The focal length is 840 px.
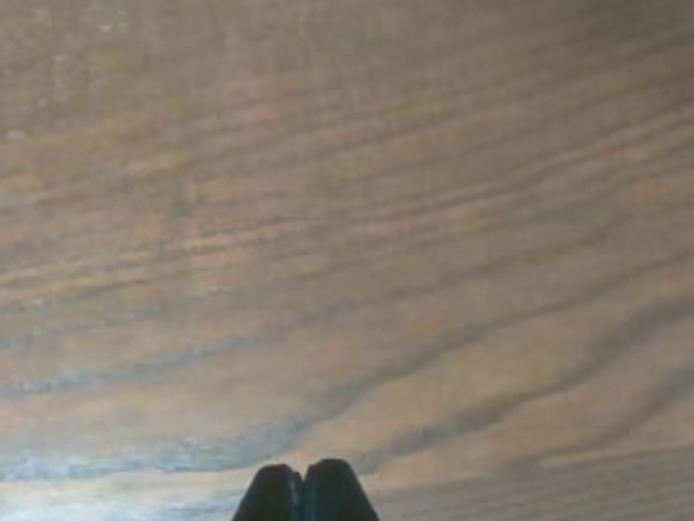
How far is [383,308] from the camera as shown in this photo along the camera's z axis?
10.84 inches

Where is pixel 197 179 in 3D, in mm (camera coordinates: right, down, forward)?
(-50, -27, 276)

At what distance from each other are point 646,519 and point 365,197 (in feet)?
0.444

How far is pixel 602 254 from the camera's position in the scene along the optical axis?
27.7 cm

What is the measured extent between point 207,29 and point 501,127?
0.104 metres

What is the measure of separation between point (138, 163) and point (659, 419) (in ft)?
0.617

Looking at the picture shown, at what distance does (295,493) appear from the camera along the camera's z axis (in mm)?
85

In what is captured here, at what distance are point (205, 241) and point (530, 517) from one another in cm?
13.7

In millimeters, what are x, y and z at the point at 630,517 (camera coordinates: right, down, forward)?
(89, 81, 274)

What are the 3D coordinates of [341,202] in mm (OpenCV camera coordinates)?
(-2, -19, 276)

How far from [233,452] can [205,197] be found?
8.4cm

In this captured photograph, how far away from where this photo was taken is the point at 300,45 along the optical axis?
0.278 m

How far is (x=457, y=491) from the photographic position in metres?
0.274

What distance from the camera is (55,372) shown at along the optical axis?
0.897 feet

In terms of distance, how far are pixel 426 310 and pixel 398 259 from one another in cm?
1.9

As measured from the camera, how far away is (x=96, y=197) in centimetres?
27.5

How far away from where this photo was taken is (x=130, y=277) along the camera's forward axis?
27.5 cm

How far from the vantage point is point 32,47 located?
27.7 cm
